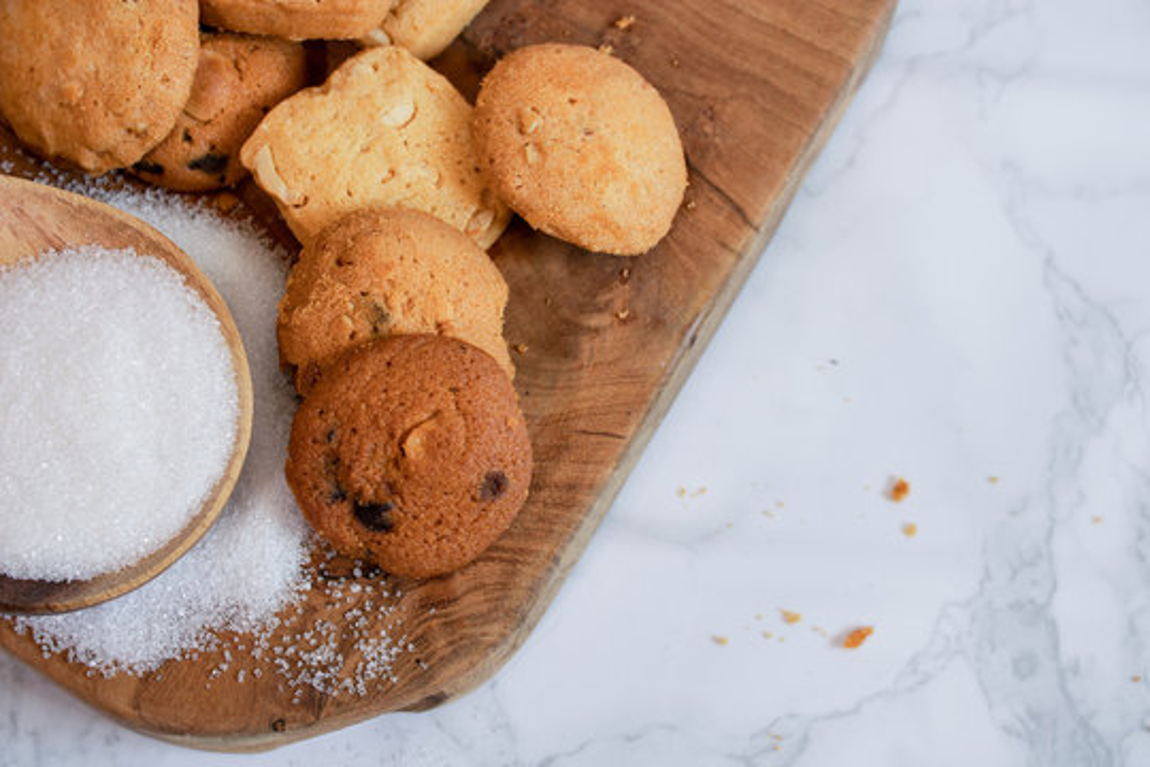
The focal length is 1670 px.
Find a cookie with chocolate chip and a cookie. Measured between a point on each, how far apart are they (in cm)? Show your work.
Cookie with chocolate chip: at (412, 454), depth ~ 30.8 cm
Cookie: at (373, 150), depth ~ 32.9 cm
Offset in the image plane ~ 6.0 cm
Depth offset = 32.9 - 30.8 = 2.1 cm
Distance = sqrt(offset in the image plane**2 + depth offset**2) = sqrt(6.0**2 + 2.1**2) = 6.4 cm
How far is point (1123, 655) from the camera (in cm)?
36.2
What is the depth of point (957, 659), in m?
0.36
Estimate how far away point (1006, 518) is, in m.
0.37
